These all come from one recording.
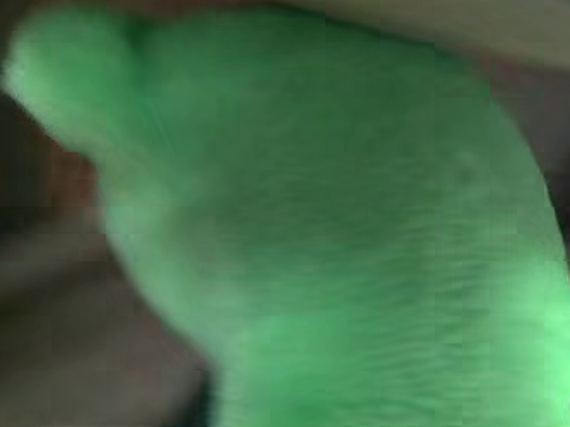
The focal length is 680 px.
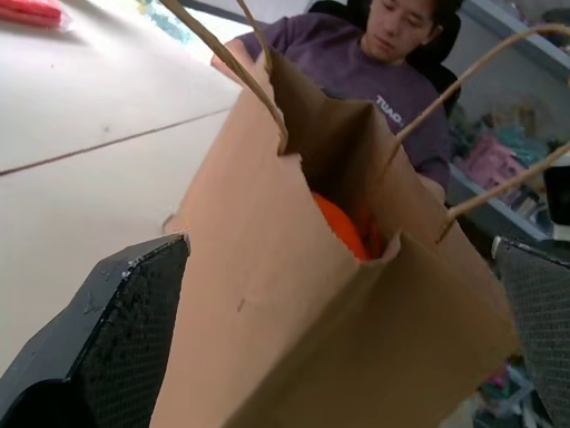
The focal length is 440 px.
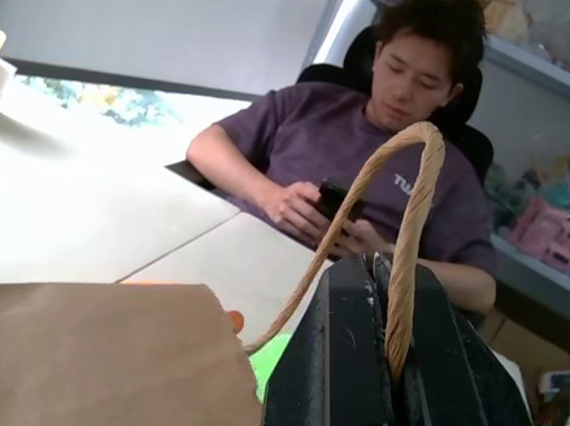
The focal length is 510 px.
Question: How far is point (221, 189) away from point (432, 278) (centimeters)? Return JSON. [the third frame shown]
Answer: {"value_cm": 94.5}

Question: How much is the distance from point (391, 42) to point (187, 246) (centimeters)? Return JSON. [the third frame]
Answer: {"value_cm": 61.7}

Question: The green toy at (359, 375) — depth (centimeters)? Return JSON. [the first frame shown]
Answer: {"value_cm": 7.0}

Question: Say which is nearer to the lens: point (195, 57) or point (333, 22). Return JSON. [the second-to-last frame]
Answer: {"value": "point (195, 57)"}

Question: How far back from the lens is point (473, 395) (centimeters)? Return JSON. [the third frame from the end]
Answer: {"value_cm": 6.8}

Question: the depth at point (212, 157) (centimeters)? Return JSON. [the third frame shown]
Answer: {"value_cm": 102.2}

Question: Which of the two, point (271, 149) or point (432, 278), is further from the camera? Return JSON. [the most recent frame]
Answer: {"value": "point (271, 149)"}

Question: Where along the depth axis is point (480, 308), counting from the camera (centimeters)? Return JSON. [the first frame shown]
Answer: {"value_cm": 7.3}

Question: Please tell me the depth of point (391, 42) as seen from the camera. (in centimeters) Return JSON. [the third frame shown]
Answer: {"value_cm": 94.7}

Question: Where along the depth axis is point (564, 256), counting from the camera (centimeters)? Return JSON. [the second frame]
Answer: {"value_cm": 7.9}

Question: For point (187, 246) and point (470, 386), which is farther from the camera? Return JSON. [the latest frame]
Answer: {"value": "point (187, 246)"}

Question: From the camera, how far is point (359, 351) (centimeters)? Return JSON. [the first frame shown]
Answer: {"value_cm": 7.1}

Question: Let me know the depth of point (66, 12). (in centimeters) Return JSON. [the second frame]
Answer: {"value_cm": 58.0}

